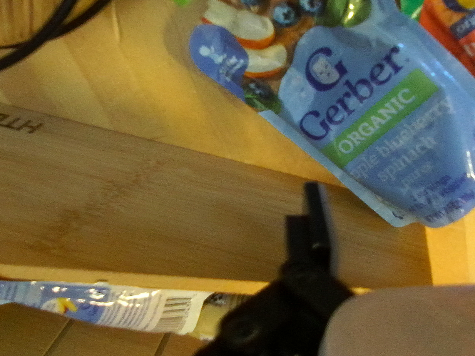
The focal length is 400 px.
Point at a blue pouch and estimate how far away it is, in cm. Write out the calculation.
Pixel: (376, 100)
Edges: (304, 150), (420, 27)
Apparent span = √((420 − 304)² + (150 − 27)²) = 169 px
Physical span ≈ 6.9 cm
Distance = focal length × physical span ÷ apparent span = 400 × 6.9 ÷ 169 = 16.3 cm
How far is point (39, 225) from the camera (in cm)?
16.2
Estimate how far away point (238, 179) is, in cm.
20.5
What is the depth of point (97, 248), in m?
0.158
